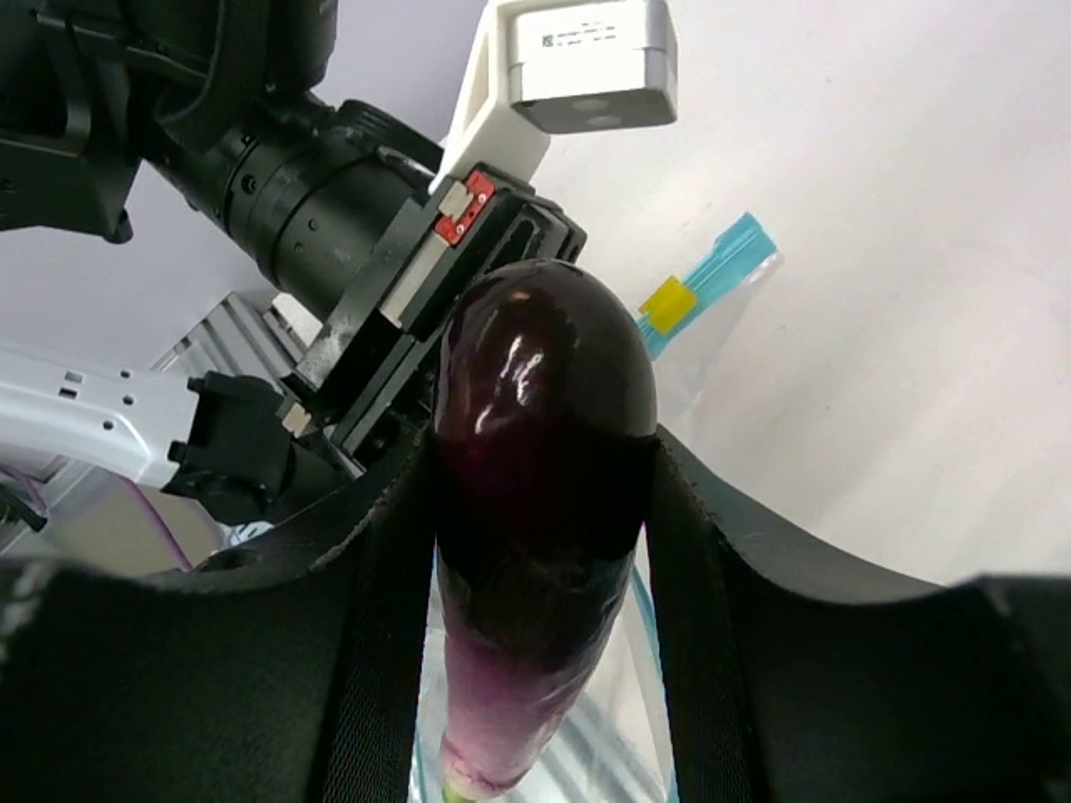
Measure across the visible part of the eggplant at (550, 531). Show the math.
Physical size ~ 4.1 cm
Edge pixels: (437, 531), (638, 531)
Apparent size = 638 - 437 = 201 px
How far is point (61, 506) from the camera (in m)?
0.67
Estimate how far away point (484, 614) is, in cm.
13.5
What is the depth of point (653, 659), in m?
0.39
